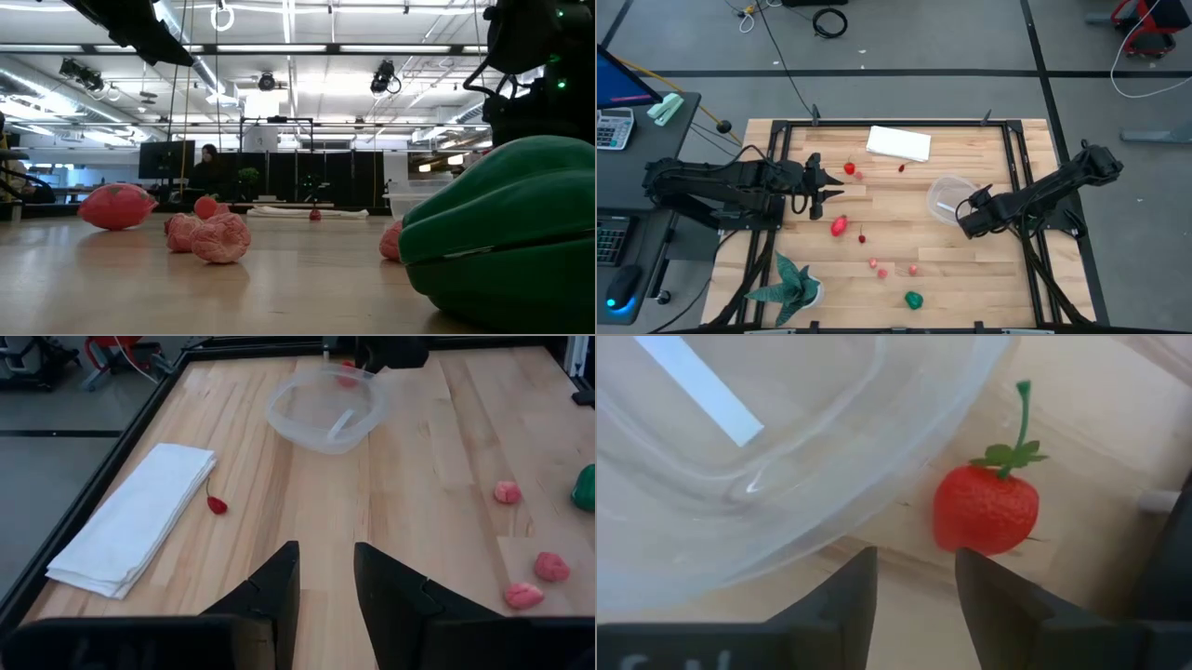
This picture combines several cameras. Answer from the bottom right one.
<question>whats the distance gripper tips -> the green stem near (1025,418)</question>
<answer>0.082 meters.</answer>
